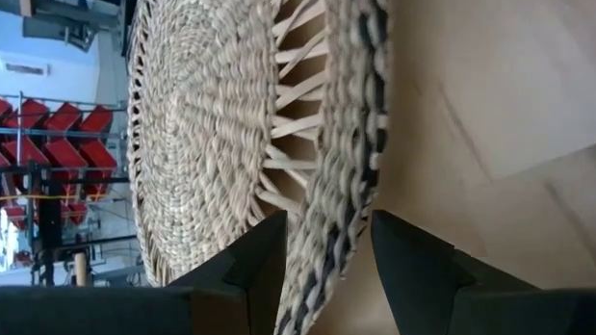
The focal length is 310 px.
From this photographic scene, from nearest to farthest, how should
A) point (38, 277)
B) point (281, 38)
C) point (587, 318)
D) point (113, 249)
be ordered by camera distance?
1. point (587, 318)
2. point (281, 38)
3. point (38, 277)
4. point (113, 249)

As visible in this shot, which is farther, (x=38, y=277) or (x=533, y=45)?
(x=38, y=277)

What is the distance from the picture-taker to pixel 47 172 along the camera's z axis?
2.33m

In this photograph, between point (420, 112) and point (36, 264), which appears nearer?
point (420, 112)

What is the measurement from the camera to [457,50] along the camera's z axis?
99mm

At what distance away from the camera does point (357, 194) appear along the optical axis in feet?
0.36

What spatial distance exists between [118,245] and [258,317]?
2.90 m

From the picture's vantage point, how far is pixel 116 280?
7.344 ft

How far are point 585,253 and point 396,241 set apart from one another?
1.73 inches

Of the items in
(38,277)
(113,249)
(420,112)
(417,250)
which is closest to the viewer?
(417,250)

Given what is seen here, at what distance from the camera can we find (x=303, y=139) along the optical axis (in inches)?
6.30

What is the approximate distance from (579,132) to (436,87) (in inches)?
1.64

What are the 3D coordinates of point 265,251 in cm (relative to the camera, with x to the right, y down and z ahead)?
(-0.8, 2.0, 7.3)

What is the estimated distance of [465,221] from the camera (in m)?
0.10

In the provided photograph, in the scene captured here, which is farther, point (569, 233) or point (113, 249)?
point (113, 249)

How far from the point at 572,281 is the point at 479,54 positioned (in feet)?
0.22

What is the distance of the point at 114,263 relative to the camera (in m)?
2.49

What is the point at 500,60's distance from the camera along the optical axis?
0.09 meters

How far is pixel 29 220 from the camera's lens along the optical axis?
2.15 m

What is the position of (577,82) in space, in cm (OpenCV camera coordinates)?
(6.8, -2.1, 7.5)

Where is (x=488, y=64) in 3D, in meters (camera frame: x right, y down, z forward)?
(0.057, -0.030, 0.091)

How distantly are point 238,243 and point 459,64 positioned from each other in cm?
8.7
